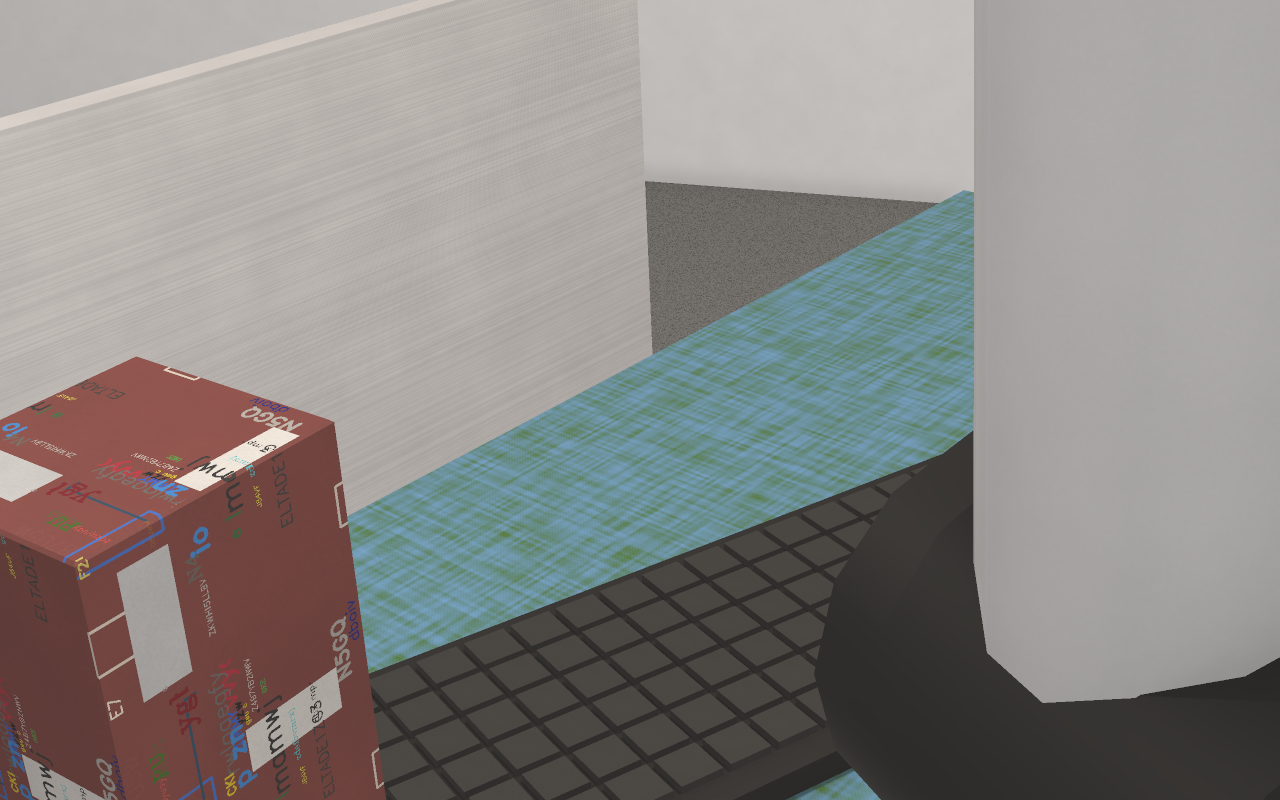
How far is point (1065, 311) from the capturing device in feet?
0.918

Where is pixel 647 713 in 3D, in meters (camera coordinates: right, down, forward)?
(0.002, 0.105, 0.573)

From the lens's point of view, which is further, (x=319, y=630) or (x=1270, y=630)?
(x=319, y=630)

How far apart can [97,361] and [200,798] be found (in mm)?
602

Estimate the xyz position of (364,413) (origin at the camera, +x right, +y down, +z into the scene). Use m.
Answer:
(-0.177, 0.009, 1.104)

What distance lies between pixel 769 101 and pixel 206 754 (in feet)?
8.088

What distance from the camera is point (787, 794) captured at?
553mm

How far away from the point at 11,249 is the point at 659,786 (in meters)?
0.516

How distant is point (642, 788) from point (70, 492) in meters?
0.235

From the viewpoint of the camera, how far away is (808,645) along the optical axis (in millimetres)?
605

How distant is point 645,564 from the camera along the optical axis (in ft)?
2.258

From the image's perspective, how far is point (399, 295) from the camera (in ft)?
3.608

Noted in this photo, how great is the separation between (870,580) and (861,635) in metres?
0.012

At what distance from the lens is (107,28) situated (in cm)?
311.9

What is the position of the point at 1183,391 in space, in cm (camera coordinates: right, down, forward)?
(8.7, -0.1, 27.4)

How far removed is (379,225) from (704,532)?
0.440 m

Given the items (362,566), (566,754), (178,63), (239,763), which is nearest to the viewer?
(239,763)

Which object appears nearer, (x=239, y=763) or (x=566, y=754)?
(x=239, y=763)

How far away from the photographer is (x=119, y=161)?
0.918m

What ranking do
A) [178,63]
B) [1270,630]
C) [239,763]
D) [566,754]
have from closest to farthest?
[1270,630], [239,763], [566,754], [178,63]

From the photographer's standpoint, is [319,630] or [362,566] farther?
[362,566]

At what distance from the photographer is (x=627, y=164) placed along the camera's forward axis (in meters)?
1.235

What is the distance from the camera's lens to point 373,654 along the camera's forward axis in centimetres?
64.0
